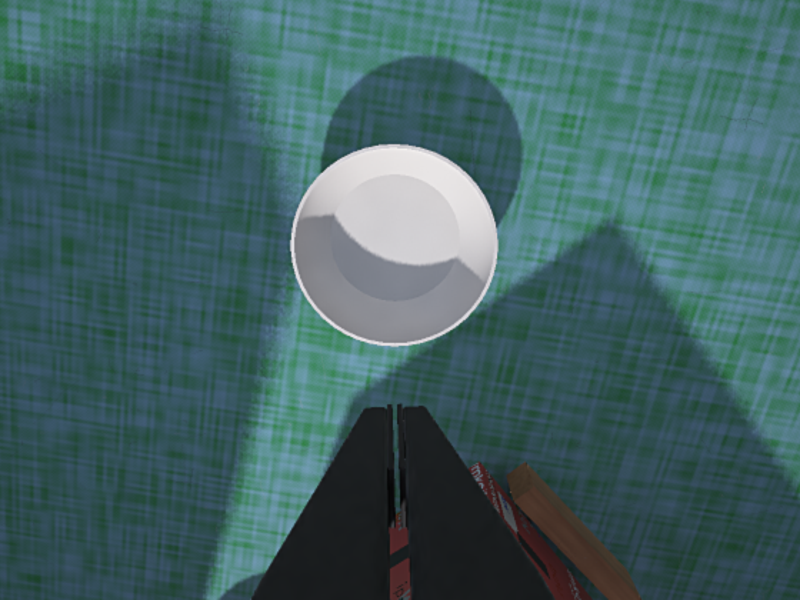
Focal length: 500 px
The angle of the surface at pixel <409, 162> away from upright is 36 deg.
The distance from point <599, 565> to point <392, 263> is 6.3 inches.
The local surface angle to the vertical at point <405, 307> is 45 deg.
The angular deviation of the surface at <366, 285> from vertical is 89 deg.
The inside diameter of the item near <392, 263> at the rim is 2.9 inches.
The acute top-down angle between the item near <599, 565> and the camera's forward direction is 43 deg.
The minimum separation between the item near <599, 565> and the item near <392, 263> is 3.2 inches.
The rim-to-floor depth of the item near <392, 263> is 0.7 inches.
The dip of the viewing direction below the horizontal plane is 71 deg.
